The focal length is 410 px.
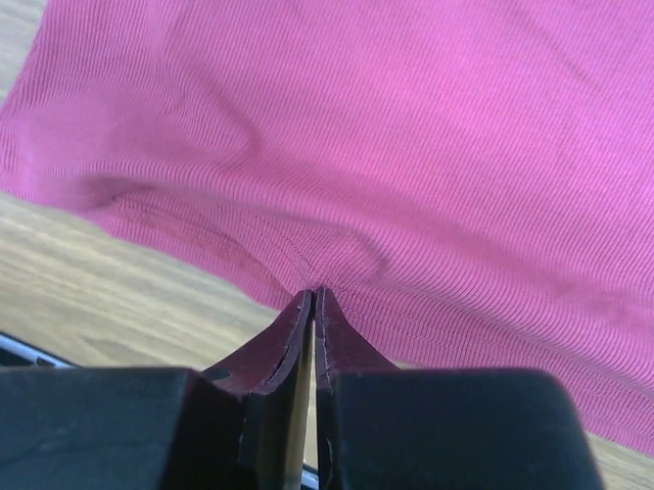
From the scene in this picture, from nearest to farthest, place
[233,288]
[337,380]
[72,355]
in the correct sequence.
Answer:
[337,380], [233,288], [72,355]

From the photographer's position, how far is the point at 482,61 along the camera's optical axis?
15.0 centimetres

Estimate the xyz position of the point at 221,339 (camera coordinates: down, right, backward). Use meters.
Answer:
(0.045, -0.052, -0.196)

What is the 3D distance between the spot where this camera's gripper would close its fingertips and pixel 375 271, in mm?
33

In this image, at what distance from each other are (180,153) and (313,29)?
7.3 centimetres

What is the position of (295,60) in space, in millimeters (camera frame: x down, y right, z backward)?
(-74, -13, -160)

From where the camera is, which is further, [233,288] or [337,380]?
[233,288]

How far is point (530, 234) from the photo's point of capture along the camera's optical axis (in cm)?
16.3

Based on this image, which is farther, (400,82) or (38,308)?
(38,308)

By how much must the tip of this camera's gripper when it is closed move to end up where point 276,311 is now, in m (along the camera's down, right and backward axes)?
(0.011, -0.019, -0.040)

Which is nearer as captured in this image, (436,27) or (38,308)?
(436,27)

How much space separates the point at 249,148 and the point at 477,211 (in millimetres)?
97

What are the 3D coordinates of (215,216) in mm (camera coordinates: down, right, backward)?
(-14, -50, -178)

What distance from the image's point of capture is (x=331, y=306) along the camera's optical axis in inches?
4.81

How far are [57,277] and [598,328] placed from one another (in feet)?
0.811

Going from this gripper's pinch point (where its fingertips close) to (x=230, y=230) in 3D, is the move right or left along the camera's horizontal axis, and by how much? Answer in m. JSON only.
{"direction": "left", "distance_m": 0.038}

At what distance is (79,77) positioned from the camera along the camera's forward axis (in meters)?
0.170

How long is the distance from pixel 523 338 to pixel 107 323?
0.197m

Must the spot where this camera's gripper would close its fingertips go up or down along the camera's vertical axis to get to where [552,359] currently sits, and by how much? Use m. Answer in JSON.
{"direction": "down", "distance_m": 0.029}

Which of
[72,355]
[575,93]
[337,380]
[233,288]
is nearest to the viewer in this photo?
[337,380]

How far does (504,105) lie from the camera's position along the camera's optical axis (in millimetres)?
153

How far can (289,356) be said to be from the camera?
0.281ft

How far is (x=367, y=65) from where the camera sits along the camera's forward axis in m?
0.156

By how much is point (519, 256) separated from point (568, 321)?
31 millimetres

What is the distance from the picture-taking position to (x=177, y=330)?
0.199 metres

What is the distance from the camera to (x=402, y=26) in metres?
0.151

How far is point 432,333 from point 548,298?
4.8 cm
